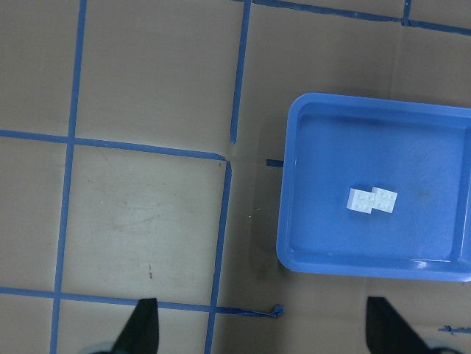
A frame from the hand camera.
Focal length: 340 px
Input: What vertical correction in the tool frame aligns the tool tip with the tray seen at (358, 143)?
a) up 0.069 m
b) down 0.069 m
Output: a) up 0.069 m
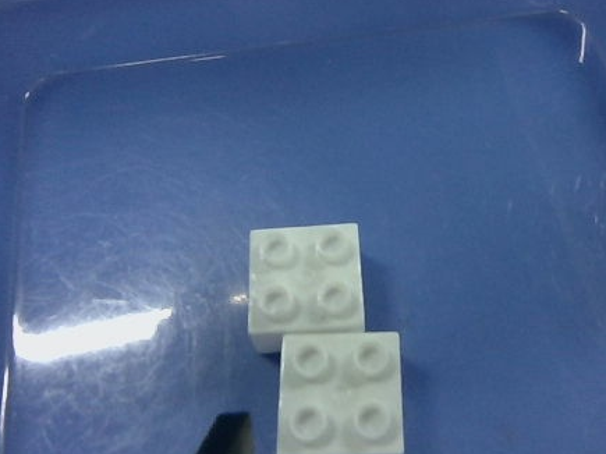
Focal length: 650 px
Input: What vertical correction in the tool frame aligns the tool tip with the block seen at (342, 379)? (in metres)
Output: up 0.007 m
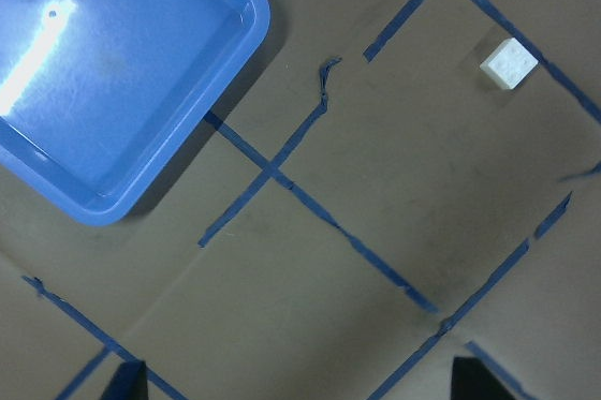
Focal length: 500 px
Input: What vertical correction in the tool frame aligns the tool tip with the block seen at (511, 62)?
a) up 0.139 m
b) down 0.139 m
Output: a) up 0.139 m
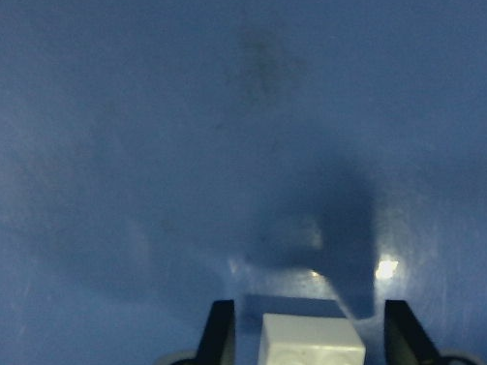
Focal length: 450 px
Input: What vertical correction in the tool frame aligns the tool tip with the block seen at (307, 353)? (in metres)
Output: down 0.005 m
